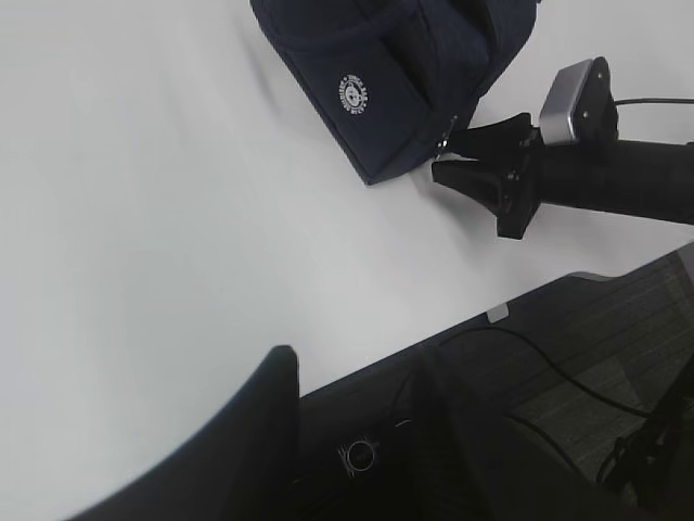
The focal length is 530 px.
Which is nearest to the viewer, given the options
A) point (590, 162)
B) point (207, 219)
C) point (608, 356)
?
point (590, 162)

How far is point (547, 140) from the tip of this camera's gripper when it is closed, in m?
0.297

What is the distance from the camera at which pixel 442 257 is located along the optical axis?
533mm

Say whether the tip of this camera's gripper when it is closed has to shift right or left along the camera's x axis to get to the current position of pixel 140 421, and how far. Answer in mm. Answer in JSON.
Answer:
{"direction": "left", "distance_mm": 167}

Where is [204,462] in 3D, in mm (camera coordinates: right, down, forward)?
(-20, 30, 74)

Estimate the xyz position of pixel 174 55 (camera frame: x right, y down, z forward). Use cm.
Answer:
(-17.1, -18.5, 53.2)

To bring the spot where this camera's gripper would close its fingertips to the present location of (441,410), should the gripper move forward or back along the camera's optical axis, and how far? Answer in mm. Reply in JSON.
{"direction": "back", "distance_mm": 29}

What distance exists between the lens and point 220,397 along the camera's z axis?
0.446m

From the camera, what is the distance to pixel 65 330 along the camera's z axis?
434mm

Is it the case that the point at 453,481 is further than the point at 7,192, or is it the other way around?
the point at 7,192

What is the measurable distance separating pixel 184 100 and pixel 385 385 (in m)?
0.917

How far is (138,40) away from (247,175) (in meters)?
0.174

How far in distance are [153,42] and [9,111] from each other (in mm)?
145

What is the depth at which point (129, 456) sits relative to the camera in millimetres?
417

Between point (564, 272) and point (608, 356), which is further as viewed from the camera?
point (608, 356)

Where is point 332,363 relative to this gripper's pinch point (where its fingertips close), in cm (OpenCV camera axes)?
(-1.6, 7.2, 35.5)

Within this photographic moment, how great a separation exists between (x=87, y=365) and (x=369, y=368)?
237mm

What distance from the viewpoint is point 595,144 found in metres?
0.360

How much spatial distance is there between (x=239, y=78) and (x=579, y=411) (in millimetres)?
1242

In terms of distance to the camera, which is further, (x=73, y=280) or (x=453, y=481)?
(x=73, y=280)

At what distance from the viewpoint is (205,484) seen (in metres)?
0.068

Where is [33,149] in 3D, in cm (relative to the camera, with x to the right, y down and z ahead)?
(-27.5, -8.2, 47.2)

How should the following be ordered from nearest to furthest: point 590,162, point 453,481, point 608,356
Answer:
point 453,481 → point 590,162 → point 608,356

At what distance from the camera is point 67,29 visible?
514 millimetres

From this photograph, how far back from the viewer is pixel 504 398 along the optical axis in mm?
1337

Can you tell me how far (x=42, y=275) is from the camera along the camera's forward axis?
17.43 inches

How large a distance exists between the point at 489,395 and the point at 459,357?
0.117 m
